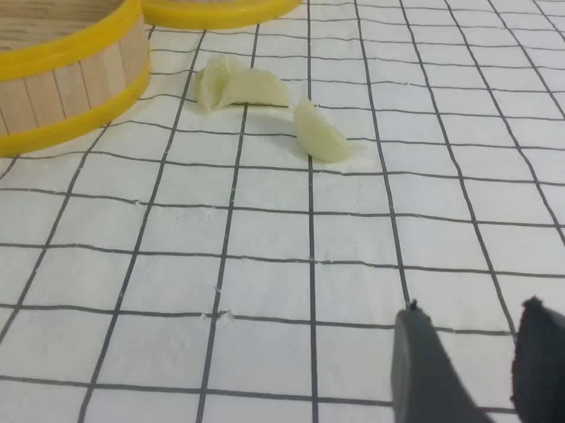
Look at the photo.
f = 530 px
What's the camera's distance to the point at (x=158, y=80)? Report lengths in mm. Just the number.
426
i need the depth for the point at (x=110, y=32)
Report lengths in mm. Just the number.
358
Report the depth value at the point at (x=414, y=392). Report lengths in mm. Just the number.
89
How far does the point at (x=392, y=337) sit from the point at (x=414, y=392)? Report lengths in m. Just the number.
0.171
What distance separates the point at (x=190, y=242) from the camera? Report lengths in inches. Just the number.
11.6
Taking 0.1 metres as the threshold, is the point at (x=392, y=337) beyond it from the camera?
yes
